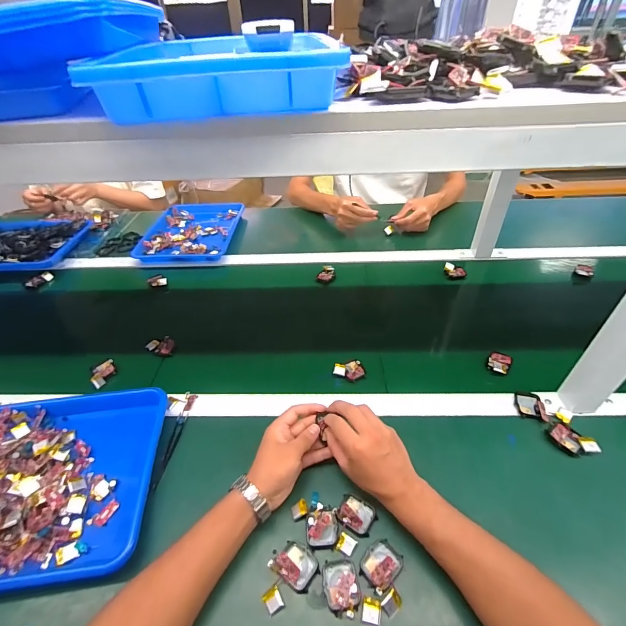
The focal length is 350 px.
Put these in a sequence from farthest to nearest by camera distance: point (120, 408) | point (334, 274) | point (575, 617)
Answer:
point (334, 274)
point (120, 408)
point (575, 617)

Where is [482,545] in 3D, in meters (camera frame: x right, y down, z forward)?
(0.172, 0.236, 0.352)

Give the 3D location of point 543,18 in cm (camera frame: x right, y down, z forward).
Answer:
(32.4, -41.5, 48.9)

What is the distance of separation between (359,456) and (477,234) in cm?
63.7

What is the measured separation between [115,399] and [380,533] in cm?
43.8

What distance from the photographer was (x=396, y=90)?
1.020ft

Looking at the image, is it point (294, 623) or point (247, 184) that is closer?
point (294, 623)

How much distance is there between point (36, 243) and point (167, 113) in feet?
2.767

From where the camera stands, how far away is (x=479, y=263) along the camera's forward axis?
854 millimetres

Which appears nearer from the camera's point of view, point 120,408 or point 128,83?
point 128,83

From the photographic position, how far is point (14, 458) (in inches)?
18.61

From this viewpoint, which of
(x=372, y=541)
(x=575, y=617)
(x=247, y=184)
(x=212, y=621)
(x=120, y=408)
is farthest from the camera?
(x=247, y=184)

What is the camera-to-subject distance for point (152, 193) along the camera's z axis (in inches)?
47.71

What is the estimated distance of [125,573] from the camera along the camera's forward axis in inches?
15.60

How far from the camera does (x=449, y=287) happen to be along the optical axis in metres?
1.183

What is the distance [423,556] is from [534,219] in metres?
1.373

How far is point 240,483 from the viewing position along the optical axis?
420mm

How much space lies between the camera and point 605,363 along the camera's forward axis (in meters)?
0.467

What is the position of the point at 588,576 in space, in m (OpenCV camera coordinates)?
(0.310, 0.297, 0.391)

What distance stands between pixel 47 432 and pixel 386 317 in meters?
1.034

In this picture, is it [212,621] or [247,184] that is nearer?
[212,621]

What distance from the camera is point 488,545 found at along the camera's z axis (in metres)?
0.352

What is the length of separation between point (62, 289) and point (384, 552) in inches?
36.32
